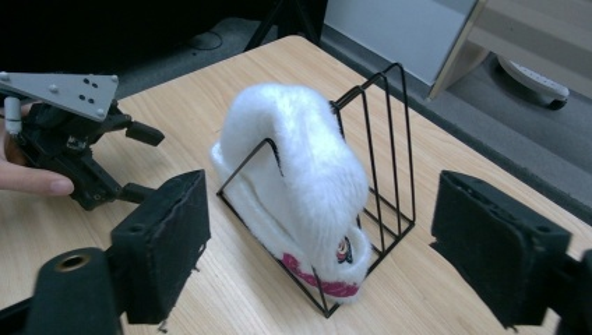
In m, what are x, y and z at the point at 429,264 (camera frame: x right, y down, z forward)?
(0.153, 0.111, 0.344)

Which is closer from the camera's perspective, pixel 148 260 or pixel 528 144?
pixel 148 260

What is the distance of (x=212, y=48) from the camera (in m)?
1.692

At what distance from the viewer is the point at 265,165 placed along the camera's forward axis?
0.255 metres

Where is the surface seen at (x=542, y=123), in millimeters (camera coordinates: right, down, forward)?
(1179, -209, 1437)

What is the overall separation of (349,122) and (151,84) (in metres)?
1.296

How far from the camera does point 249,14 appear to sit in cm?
171.7

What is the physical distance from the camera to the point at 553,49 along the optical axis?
1.064m

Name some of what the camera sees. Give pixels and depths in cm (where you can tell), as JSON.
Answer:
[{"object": "plush", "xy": [300, 152], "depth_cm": 17.2}, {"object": "rack", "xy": [391, 140]}]

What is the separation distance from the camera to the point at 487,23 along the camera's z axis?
116.5 centimetres

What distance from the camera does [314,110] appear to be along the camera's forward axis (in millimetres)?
188

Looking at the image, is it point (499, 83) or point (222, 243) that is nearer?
point (222, 243)

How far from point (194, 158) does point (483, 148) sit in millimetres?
1307

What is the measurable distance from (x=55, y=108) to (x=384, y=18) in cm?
150.6

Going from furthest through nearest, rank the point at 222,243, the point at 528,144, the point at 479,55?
the point at 479,55 → the point at 528,144 → the point at 222,243

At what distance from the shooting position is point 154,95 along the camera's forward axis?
484mm

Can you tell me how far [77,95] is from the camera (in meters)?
0.258

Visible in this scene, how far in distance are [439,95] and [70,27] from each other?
1.660 metres
